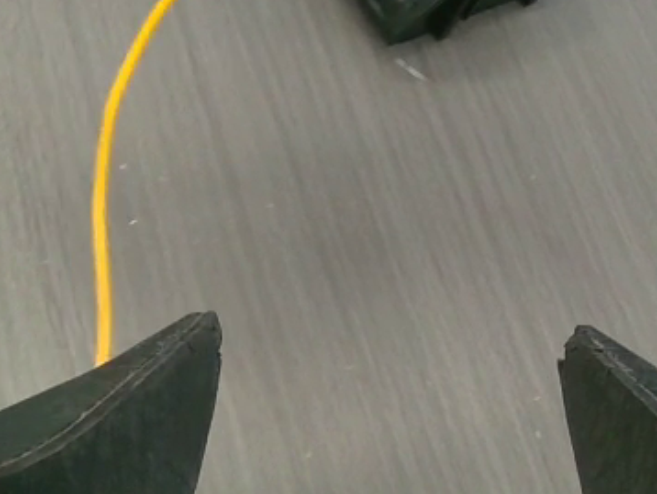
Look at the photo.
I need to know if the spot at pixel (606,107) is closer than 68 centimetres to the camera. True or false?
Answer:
true
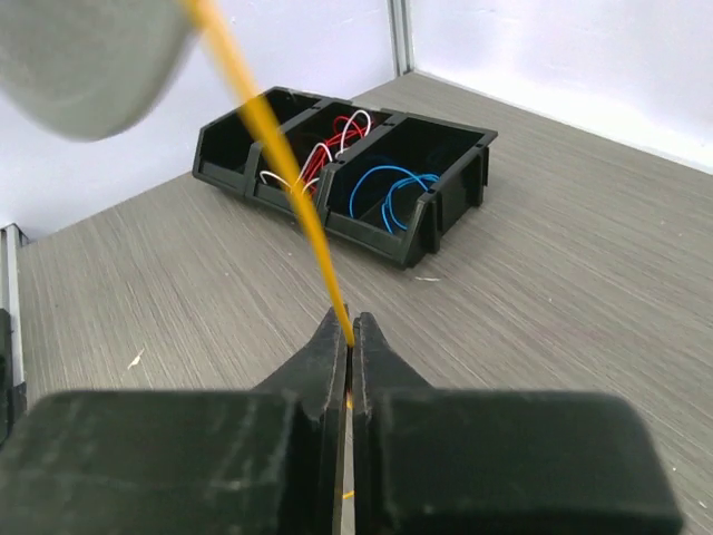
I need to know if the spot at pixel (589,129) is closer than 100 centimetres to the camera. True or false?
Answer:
true
